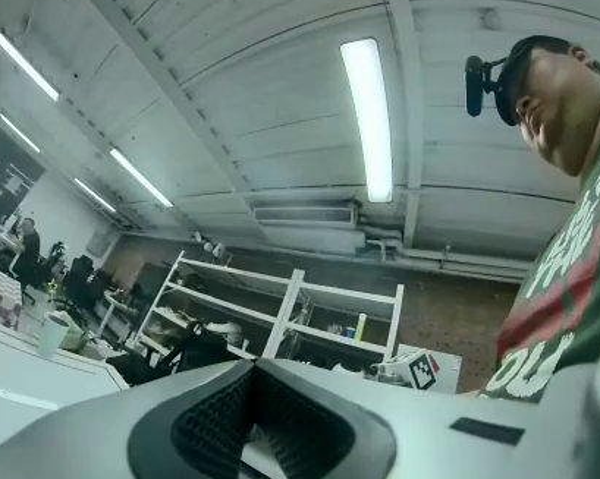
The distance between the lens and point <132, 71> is 1597 millimetres.
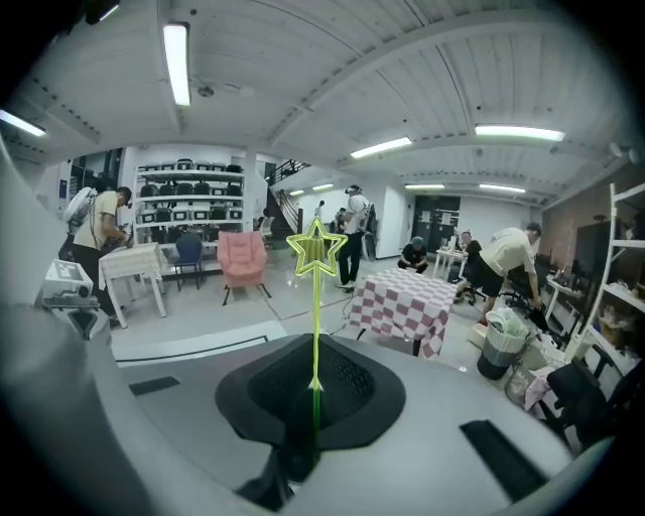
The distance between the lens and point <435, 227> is 4955 millimetres.
